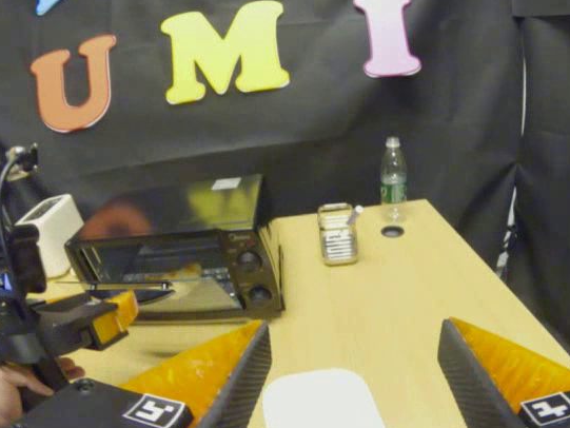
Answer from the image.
What's the camera depth reading for the small metal tin at 337,233? Tell me briefly. 0.668 metres, roughly.
Is distance camera to the white square plate at 325,410 smaller than 0.14 metres? (yes/no) no
How much farther away does the surface at 496,266 sit than the surface at 430,274? Answer in a sentence. The surface at 496,266 is farther by 0.581 metres.
how far away is the surface at 438,47 from the camera in this shot
Tell me briefly. Looks like 0.830 metres.
the surface at 200,322 vs the surface at 235,137, which is further away
Tell me briefly. The surface at 235,137, I'd say.
Quick one: the surface at 453,169 or the surface at 237,267, which is farther out from the camera? Answer in a sentence. The surface at 453,169 lies farther out.
how far between the surface at 453,169 and the surface at 237,267
Answer in a sentence. I get 0.820 metres.
